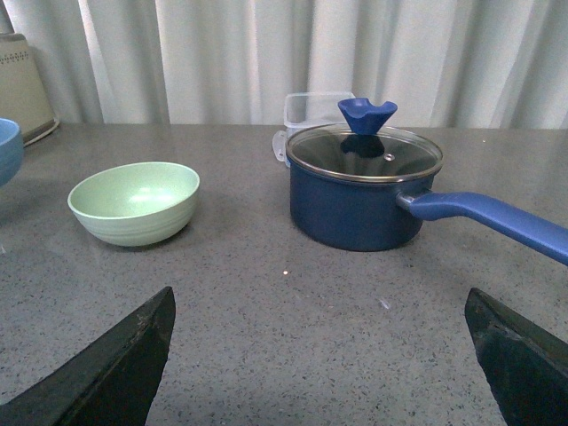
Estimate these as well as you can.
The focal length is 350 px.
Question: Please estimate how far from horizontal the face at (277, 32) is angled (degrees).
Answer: 89

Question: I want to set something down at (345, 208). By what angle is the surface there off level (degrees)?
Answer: 84

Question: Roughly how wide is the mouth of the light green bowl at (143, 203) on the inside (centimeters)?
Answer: 12.7

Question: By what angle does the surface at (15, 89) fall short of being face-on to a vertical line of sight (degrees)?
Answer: 89

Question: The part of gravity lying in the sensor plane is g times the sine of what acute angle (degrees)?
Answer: 60

